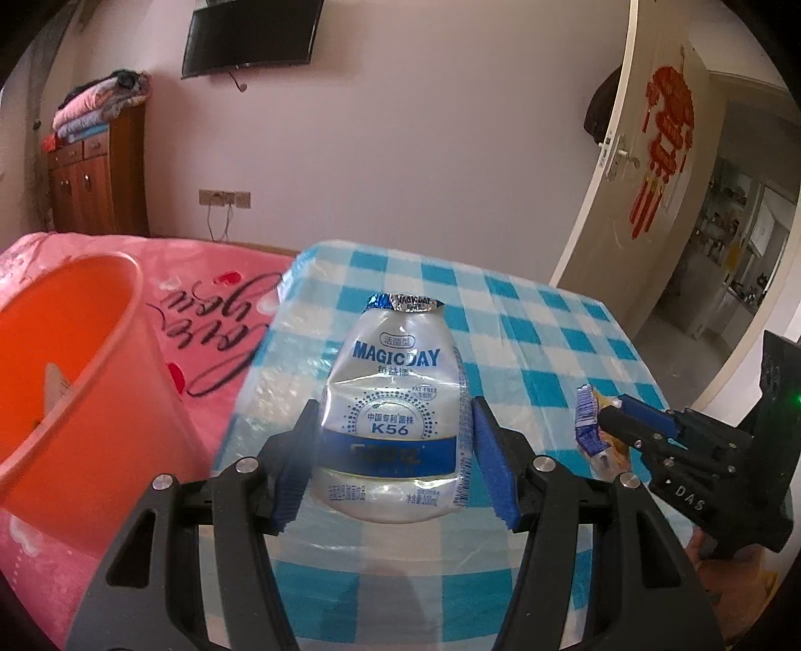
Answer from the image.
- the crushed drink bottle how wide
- 5.4 cm
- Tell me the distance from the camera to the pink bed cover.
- 49.3 cm
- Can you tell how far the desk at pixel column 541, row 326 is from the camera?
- 43.2 cm
